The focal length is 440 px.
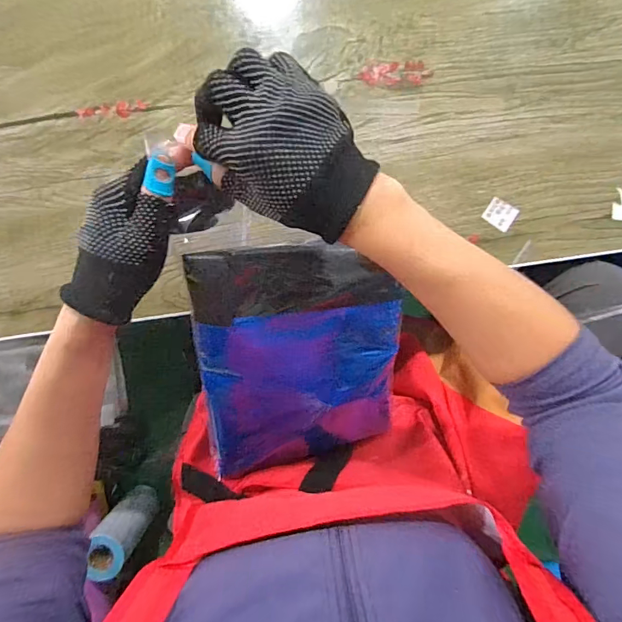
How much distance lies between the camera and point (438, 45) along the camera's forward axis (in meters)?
0.466

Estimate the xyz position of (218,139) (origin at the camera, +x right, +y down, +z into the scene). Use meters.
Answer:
(-0.058, -0.107, 0.274)

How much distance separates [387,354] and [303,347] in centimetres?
7.8

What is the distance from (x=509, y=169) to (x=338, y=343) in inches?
10.27

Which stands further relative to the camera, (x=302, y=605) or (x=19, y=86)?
(x=19, y=86)

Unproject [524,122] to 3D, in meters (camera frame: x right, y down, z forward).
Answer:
(0.222, -0.196, 0.465)

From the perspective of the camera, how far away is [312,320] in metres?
0.387

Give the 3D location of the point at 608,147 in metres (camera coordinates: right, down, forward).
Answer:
(0.310, -0.171, 0.469)

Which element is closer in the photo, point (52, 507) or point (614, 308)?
point (52, 507)

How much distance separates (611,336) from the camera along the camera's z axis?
0.444m

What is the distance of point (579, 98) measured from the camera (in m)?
0.467

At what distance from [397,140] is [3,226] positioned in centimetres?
41.4

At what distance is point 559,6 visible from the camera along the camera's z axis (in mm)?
470

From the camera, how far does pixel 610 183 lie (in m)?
0.470

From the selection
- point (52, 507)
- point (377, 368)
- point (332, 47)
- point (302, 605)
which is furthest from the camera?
point (332, 47)

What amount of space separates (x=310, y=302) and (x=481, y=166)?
0.791 ft

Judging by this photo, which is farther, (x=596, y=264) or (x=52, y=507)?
(x=596, y=264)

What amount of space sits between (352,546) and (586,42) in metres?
0.540

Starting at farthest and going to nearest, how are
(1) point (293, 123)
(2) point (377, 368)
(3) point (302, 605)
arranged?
(2) point (377, 368), (1) point (293, 123), (3) point (302, 605)

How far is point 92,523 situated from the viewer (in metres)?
0.740

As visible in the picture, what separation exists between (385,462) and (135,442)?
24.40 inches

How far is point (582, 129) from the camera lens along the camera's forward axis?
0.465 meters

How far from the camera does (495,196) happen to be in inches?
18.21
